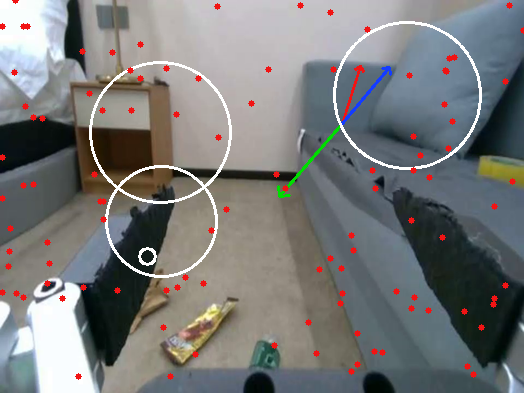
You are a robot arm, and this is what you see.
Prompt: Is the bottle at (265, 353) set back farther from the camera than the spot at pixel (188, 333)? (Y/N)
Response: N

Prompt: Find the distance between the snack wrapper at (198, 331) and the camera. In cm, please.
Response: I'd say 68.0 centimetres.

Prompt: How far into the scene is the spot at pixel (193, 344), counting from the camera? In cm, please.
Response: It's roughly 64.4 centimetres from the lens.

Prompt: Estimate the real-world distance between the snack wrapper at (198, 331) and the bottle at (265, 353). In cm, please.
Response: roughly 20.6 centimetres

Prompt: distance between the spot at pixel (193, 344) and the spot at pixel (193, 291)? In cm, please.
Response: About 19.5 centimetres, straight-line.

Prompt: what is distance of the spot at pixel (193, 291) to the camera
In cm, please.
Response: It's roughly 82.7 centimetres from the lens.

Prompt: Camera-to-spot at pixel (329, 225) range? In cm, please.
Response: 87.1 centimetres or so.

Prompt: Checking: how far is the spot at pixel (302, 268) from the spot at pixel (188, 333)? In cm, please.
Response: It's about 44.3 centimetres.

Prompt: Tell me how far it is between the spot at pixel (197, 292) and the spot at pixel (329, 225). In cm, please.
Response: It's about 45.1 centimetres.

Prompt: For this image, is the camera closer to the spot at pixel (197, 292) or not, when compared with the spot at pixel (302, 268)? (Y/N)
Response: Y

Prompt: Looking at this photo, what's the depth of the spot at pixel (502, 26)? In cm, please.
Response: The depth is 89.6 centimetres.

